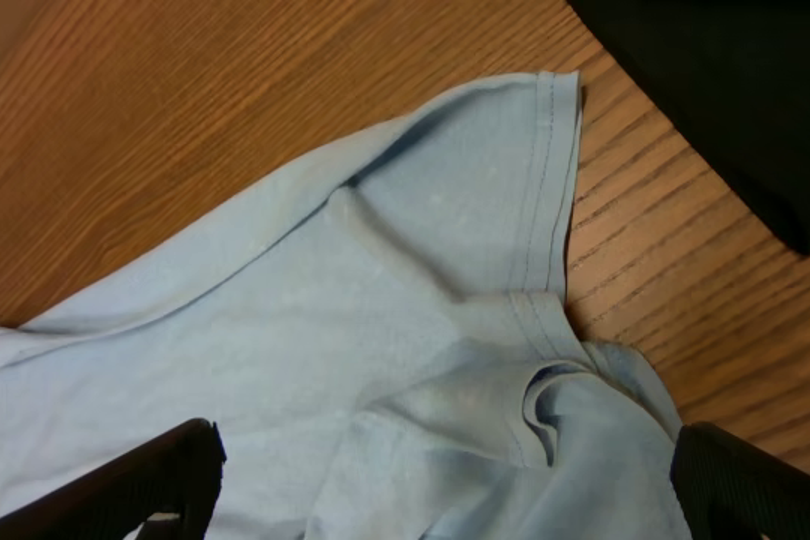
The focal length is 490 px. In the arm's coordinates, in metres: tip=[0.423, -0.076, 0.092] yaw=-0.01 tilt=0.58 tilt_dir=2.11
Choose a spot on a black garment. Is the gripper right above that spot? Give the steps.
Black garment: pixel (786, 83)
Where the gripper would land: (522, 378)
Gap right in the picture ≈ 0.088 m
Gap up in the picture ≈ 0.102 m
Picture right, in the arm's axes = (cos(yaw), sin(yaw)) = (cos(-0.01), sin(-0.01)) = (1.000, -0.010)
Picture up, in the arm's axes = (-sin(yaw), cos(yaw)) = (0.010, 1.000)
Move = gap right × picture right + gap up × picture up = 0.088 × (1.000, -0.010) + 0.102 × (0.010, 1.000) = (0.089, 0.101) m
Goal = tip + move = (0.423, -0.076) + (0.089, 0.101) = (0.512, 0.025) m
Length of the move = √(0.089² + 0.101²) = 0.135 m
Lined up (within 0.02 m)? 0.135 ≥ 0.02, so no
